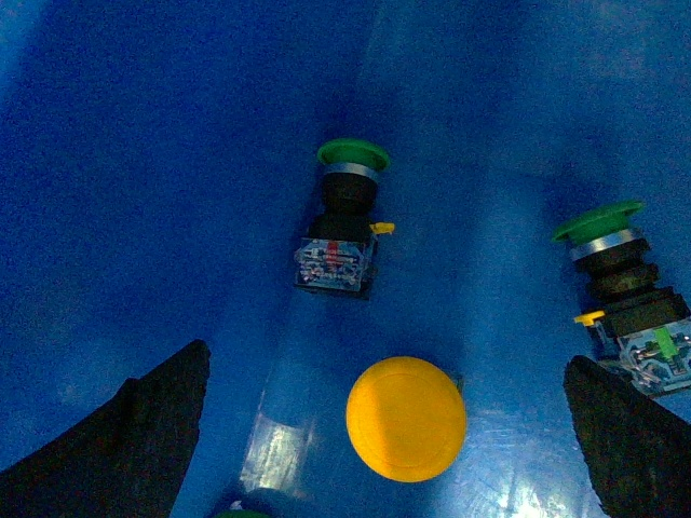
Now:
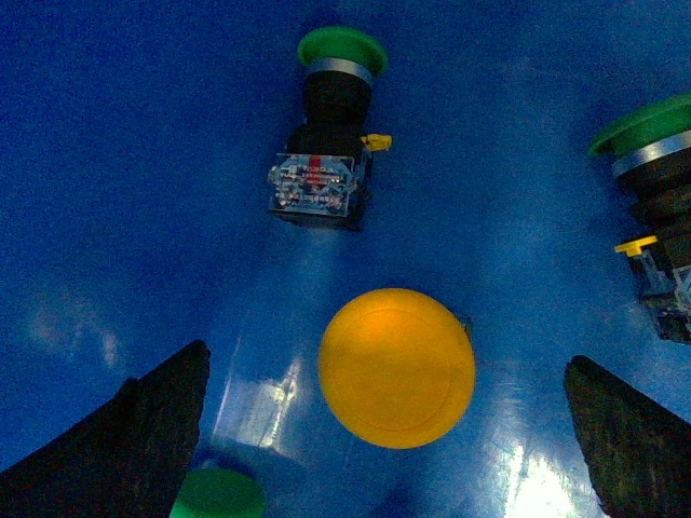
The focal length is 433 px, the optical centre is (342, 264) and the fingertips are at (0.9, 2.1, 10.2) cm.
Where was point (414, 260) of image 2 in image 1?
[414, 327]
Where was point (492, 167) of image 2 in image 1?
[476, 249]
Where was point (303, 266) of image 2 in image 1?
[321, 332]
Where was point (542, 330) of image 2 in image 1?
[521, 385]
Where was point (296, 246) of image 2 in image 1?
[316, 315]
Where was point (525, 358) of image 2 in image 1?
[508, 409]
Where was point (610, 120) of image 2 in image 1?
[567, 214]
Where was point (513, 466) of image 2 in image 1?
[501, 503]
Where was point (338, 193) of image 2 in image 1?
[352, 272]
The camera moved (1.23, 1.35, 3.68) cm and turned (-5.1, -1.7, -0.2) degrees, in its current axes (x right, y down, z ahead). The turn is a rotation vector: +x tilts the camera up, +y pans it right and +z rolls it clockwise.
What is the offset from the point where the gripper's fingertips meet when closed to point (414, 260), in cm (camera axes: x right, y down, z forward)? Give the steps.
Same point in image 1: (414, 327)
Lens distortion: small
Corrected for the turn = (414, 327) rotated by (5.1, 1.7, 0.2) degrees = (426, 289)
Parallax in y = 289 - 260 = 29 px
Pixels from centre = 289 - 264 = 25 px
Depth = (focal length * move down - pixels from centre * move ahead) / parallax = (433 * 1.35 - 25 * 3.68) / 29 = (584.55 - 92) / 29 = 492.55 / 29 = 17.0 cm
Right of the camera = (x - centre x) * depth / focal length = (414 - 342) * 17.0 / 433 = 2.8 cm
Down from the camera = (y - centre y) * depth / focal length = (260 - 264) * 17.0 / 433 = -0.2 cm
Offset = (right, down, depth) - fingertips = (2.8, -0.2, 17.0) - (0.9, 2.1, 10.2) = (1.9, -2.3, 6.8) cm
Between the fingers? no
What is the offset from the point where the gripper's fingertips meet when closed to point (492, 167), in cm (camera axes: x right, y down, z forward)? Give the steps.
Same point in image 1: (476, 249)
Lens distortion: small
Corrected for the turn = (476, 249) rotated by (5.1, 1.7, 0.2) degrees = (491, 210)
Parallax in y = 210 - 167 = 43 px
Pixels from centre = 210 - 264 = -54 px
Depth = (focal length * move down - pixels from centre * move ahead) / parallax = (433 * 1.35 - (-54) * 3.68) / 43 = (584.55 - (-198.72)) / 43 = 783.27 / 43 = 18.2 cm
Right of the camera = (x - centre x) * depth / focal length = (492 - 342) * 18.2 / 433 = 6.3 cm
Down from the camera = (y - centre y) * depth / focal length = (167 - 264) * 18.2 / 433 = -4.1 cm
Offset = (right, down, depth) - fingertips = (6.3, -4.1, 18.2) - (0.9, 2.1, 10.2) = (5.4, -6.2, 8.0) cm
Between the fingers? no
